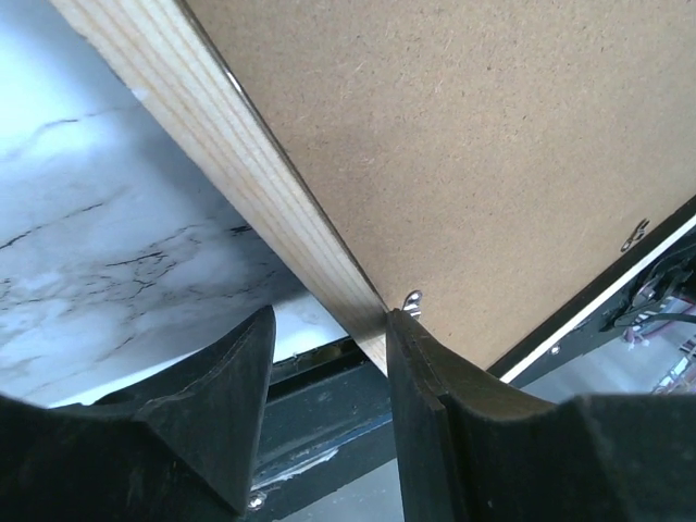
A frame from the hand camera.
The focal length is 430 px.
| the wooden rail @ (250, 174) depth | 91 mm |
| pixel (421, 181)/pixel (38, 182) closer to camera | Pixel (38, 182) |
| Euclidean the wooden rail @ (250, 174)–pixel (95, 340) | 73 mm |
| camera range to pixel (95, 340) | 121 mm |
| deeper of pixel (578, 148) and pixel (511, 309) | Pixel (511, 309) |
| pixel (455, 201) distance from viewpoint | 144 mm |
| depth at pixel (294, 110) | 96 mm |
